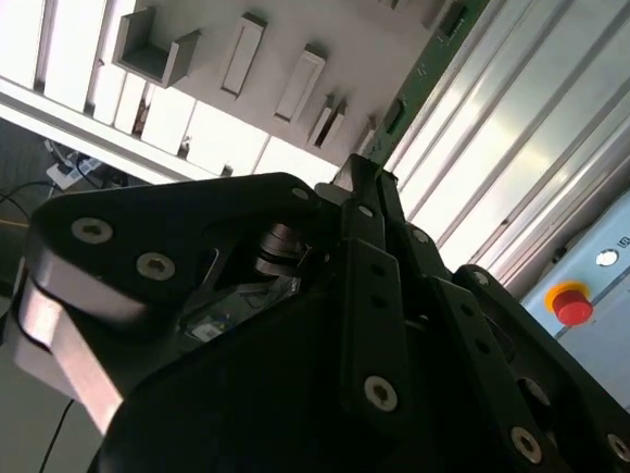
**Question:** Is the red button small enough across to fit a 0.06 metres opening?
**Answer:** yes

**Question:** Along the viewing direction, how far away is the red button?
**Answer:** 0.354 metres

